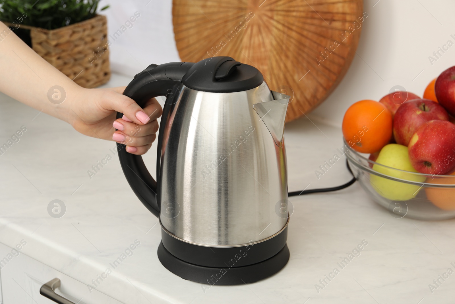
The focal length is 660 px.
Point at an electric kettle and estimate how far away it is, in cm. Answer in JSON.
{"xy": [215, 171], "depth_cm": 64.3}
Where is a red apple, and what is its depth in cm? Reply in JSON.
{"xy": [415, 118], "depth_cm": 78.3}
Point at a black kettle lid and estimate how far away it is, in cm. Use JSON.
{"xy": [221, 76], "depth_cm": 63.2}
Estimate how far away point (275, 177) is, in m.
0.669
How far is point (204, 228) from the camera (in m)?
0.659
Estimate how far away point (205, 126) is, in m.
0.638
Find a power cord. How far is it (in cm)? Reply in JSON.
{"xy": [326, 189], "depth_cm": 85.4}
